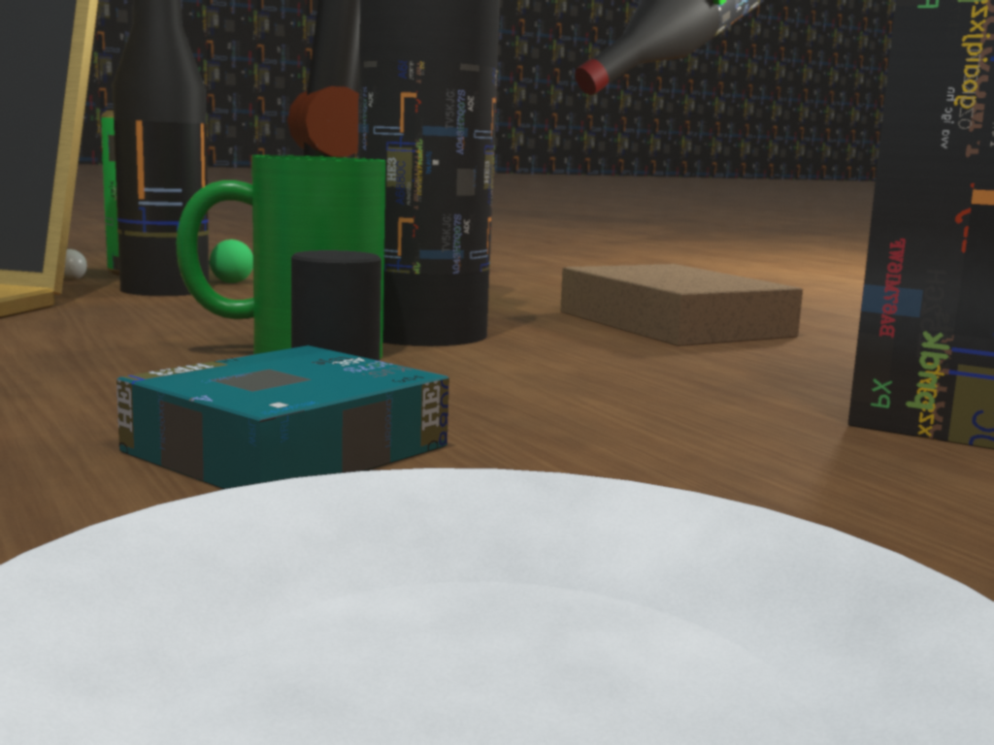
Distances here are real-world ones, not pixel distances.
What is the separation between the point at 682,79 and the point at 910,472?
380.3 centimetres

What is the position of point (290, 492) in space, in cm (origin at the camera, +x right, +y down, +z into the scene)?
(-5.6, 3.2, 28.5)

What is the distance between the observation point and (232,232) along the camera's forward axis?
118.2cm

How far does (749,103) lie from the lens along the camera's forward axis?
416.1 cm

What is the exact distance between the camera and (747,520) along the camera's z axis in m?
0.278

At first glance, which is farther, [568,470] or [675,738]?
[568,470]

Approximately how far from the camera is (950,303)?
1.368 ft

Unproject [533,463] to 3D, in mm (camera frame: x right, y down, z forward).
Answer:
(13, 32, 377)

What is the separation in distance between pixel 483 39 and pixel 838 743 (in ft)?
1.453

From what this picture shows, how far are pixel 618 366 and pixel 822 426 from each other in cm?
13.0

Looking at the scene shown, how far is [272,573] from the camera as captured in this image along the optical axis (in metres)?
0.253

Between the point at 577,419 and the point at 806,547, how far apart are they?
18.3 centimetres

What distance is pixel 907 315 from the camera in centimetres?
42.6

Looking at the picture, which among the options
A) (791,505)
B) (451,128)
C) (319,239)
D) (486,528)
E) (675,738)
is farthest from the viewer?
(451,128)

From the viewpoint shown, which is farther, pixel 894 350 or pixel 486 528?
pixel 894 350

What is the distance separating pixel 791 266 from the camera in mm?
1061

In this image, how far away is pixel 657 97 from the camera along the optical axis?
154.70 inches
